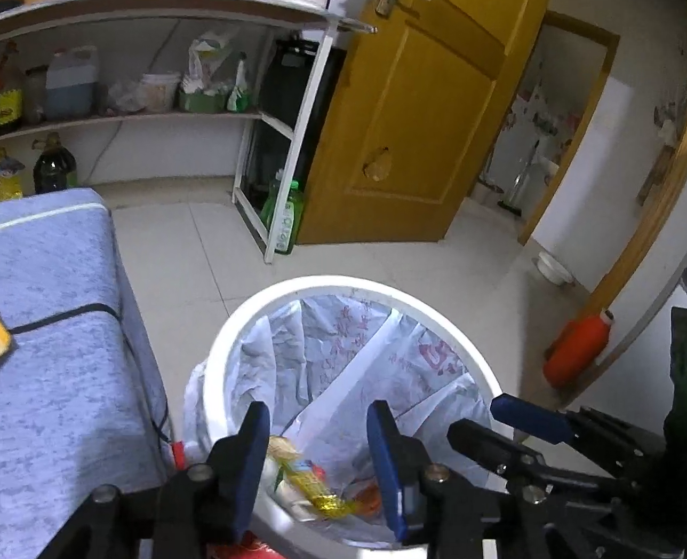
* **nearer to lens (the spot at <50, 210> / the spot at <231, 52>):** the spot at <50, 210>
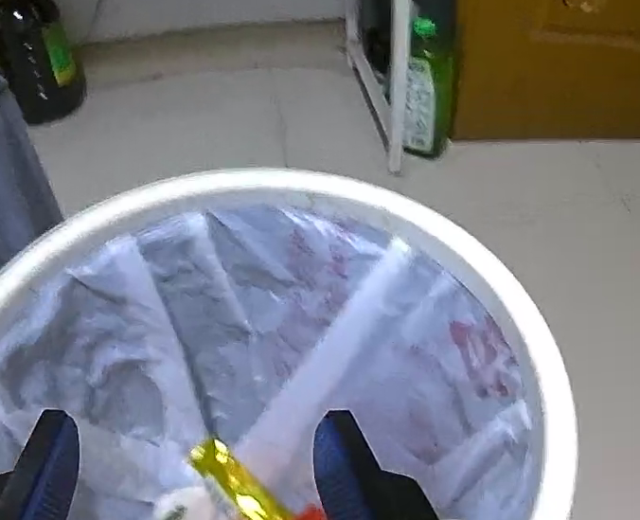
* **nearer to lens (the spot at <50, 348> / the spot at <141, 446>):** the spot at <50, 348>
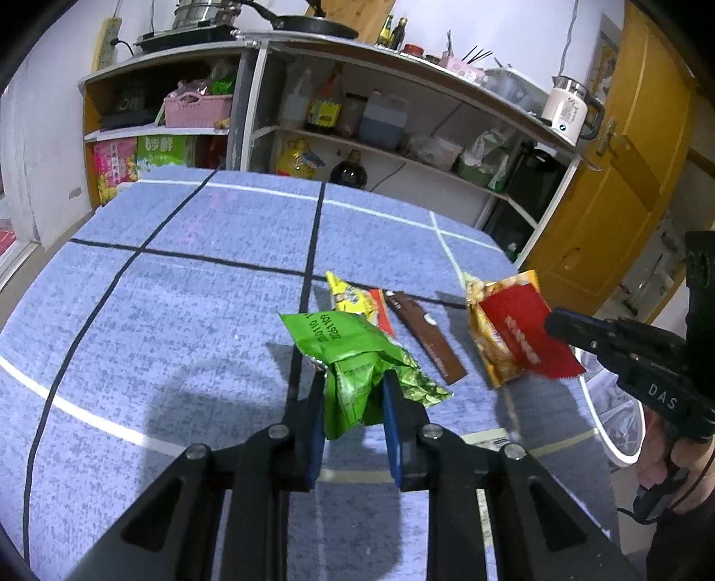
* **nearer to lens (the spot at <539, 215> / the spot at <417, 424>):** the spot at <417, 424>
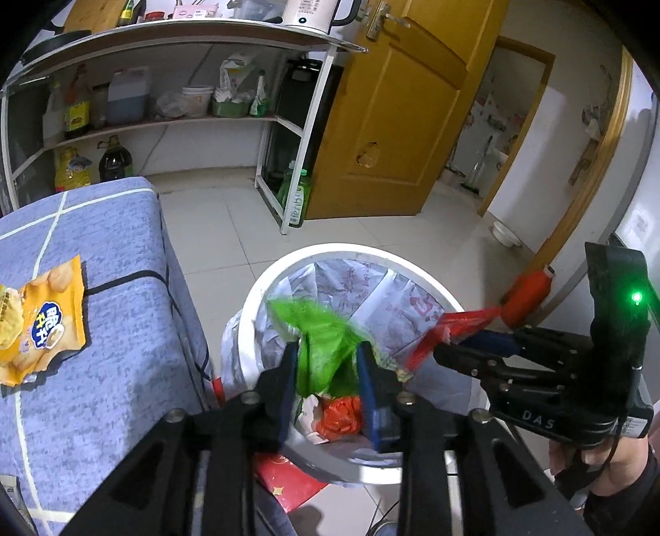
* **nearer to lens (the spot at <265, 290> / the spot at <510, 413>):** the spot at <510, 413>
